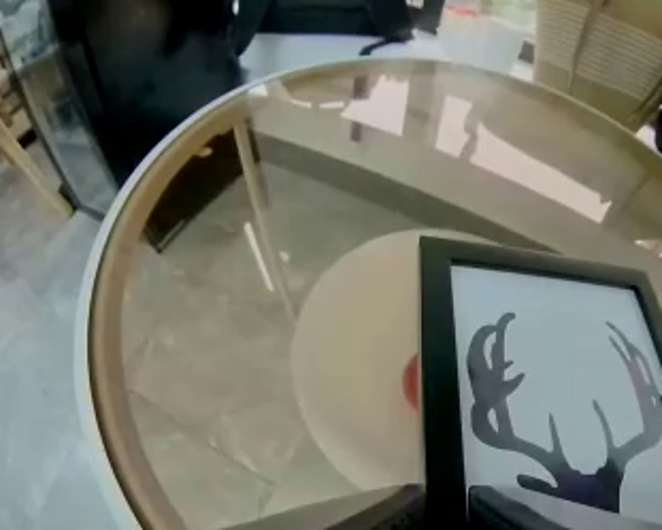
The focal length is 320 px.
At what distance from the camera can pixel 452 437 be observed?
98mm

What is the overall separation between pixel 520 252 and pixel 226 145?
0.915ft

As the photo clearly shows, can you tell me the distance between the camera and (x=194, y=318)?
0.677 m

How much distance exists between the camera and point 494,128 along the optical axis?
16.34 inches

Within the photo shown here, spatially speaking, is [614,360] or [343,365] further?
[343,365]

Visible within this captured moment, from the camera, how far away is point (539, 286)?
5.00 inches

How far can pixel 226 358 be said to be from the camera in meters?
0.601

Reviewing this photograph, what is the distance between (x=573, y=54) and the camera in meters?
0.413

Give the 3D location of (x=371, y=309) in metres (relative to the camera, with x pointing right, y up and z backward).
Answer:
(0.052, -0.058, -0.423)

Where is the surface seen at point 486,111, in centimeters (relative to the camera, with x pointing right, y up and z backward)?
(20.2, 22.7, -40.9)

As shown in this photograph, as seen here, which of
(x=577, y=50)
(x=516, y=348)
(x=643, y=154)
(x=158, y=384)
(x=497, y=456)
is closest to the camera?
(x=497, y=456)

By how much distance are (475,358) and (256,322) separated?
1.876 feet

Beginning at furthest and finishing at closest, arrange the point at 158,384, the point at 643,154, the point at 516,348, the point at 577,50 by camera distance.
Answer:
the point at 158,384
the point at 577,50
the point at 643,154
the point at 516,348

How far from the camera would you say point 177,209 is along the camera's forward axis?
2.746 feet

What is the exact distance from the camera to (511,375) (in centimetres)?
10.8

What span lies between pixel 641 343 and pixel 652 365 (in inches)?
0.49

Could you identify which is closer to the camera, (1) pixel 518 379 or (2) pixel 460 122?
(1) pixel 518 379

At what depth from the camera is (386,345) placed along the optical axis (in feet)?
1.249

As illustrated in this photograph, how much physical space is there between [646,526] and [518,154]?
1.598 ft

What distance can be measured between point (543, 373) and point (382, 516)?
88 millimetres

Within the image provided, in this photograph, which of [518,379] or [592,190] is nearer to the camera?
[518,379]

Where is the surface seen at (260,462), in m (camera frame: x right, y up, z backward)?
(-0.125, -0.294, -0.453)

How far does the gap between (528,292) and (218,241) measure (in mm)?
781
